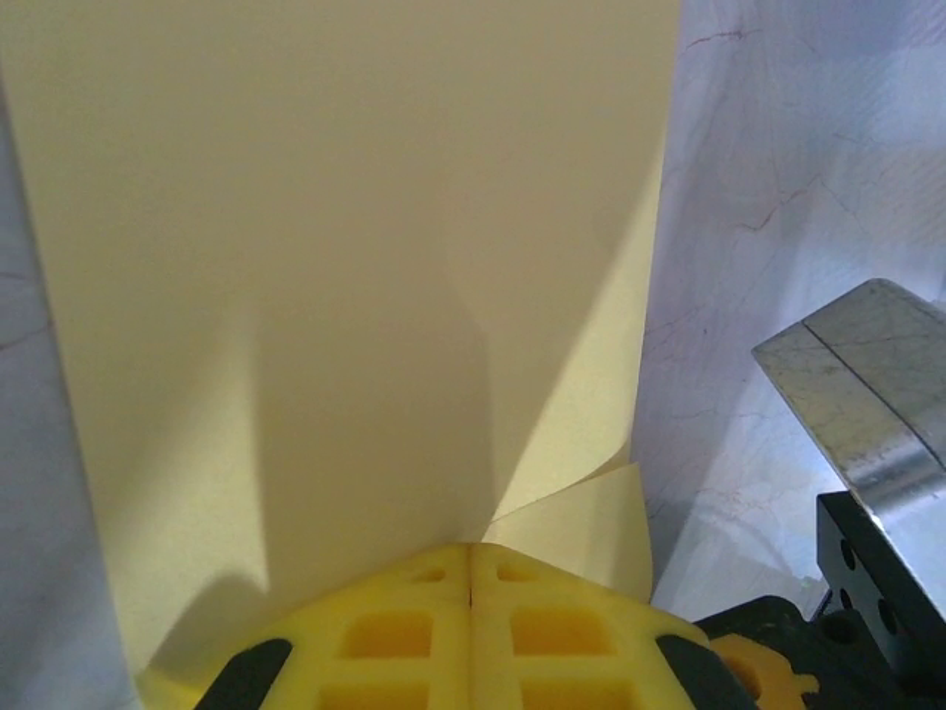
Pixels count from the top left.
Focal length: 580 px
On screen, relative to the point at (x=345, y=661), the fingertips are higher.
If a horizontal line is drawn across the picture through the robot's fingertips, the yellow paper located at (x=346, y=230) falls above it.
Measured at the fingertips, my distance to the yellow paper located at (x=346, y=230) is 0.058 m.
